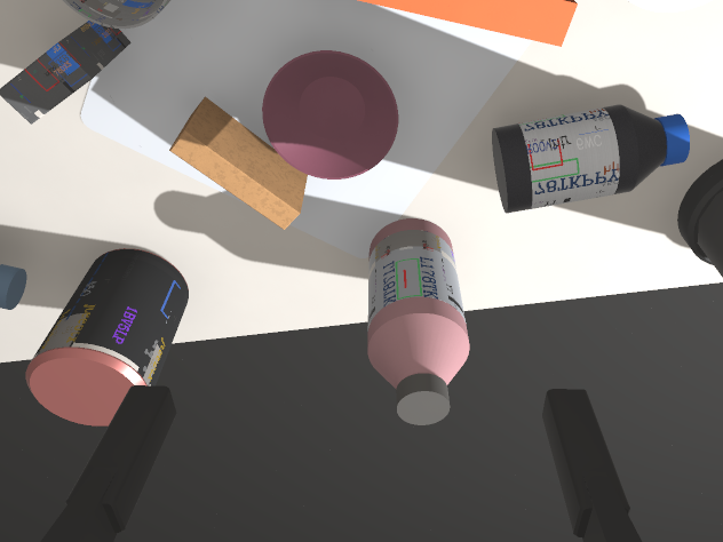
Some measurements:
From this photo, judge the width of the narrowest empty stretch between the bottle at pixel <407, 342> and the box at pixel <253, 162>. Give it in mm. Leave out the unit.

68

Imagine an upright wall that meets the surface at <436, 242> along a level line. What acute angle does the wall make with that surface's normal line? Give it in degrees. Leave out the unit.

90

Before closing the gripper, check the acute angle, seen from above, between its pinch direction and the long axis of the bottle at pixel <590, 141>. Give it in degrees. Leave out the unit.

11

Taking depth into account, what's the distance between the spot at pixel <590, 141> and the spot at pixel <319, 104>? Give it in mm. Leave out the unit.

165

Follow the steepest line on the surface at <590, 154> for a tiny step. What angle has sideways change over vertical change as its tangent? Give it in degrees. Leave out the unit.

61

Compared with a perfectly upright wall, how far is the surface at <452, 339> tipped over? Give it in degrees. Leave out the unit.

33

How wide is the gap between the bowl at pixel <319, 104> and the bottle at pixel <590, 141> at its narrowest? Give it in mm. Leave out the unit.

59

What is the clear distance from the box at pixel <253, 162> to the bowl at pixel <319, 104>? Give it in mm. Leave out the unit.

8

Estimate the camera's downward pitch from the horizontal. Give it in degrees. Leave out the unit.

52

